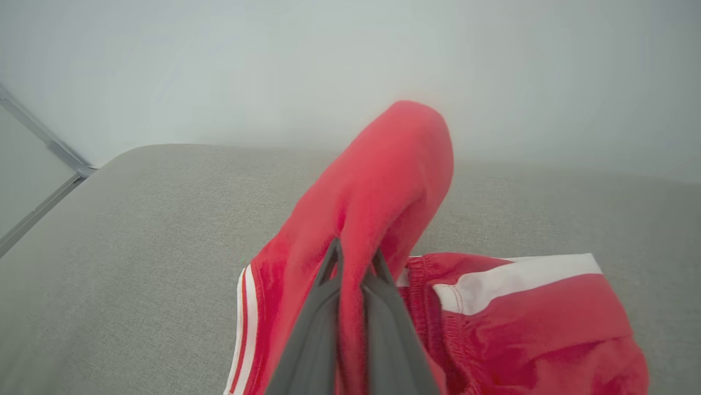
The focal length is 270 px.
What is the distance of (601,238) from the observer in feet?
0.89

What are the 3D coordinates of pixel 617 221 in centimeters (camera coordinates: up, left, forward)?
(-0.4, -28.7, 28.2)

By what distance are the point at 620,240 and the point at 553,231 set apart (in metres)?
0.06

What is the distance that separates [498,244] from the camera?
0.29 meters

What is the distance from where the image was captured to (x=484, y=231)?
30.3cm

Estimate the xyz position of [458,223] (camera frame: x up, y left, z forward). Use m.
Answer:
(-0.006, -0.127, 0.318)

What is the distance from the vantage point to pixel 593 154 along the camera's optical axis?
0.39 meters

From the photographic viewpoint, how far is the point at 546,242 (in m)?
0.28

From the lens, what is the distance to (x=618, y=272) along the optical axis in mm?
241

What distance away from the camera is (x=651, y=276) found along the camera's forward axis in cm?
23.4

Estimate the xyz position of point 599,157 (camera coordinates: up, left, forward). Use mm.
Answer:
(89, -371, 392)

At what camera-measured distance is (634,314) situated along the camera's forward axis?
0.21 meters

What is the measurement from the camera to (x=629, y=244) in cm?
26.0

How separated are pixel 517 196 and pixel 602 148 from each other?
18.4 centimetres
